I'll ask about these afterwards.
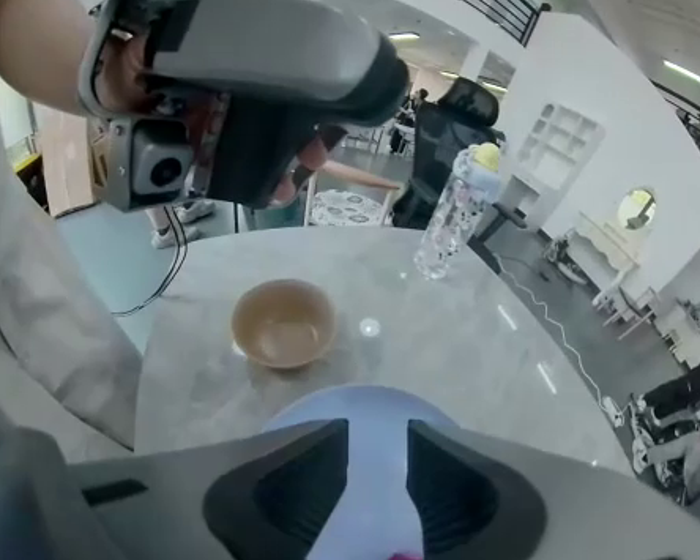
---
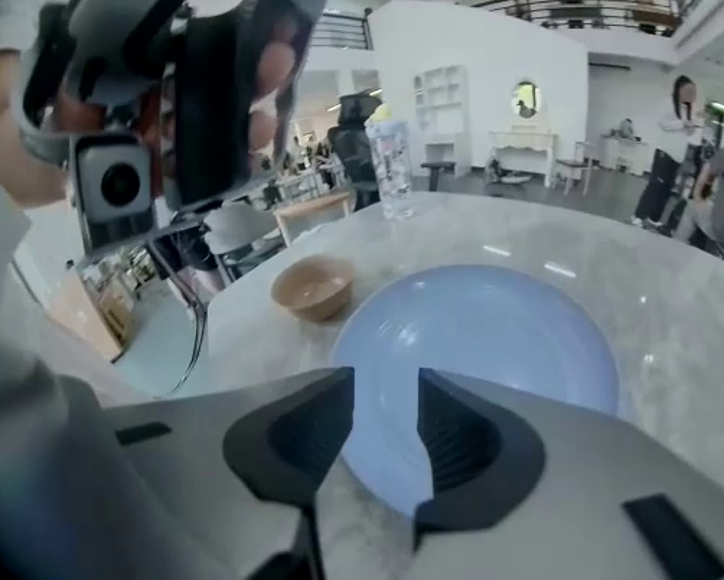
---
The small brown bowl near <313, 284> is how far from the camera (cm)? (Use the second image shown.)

~32.8 cm

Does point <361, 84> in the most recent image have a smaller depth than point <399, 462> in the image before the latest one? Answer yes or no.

no

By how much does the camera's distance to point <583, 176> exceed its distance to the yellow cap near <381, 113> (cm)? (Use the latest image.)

~163.3 cm

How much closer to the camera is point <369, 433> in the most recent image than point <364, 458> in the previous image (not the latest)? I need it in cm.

3.3 cm

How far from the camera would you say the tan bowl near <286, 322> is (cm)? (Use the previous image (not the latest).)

~29.6 cm

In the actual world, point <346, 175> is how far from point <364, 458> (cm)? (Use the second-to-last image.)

~87.6 cm

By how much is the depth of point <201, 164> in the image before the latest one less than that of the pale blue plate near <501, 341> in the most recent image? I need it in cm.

7.5 cm

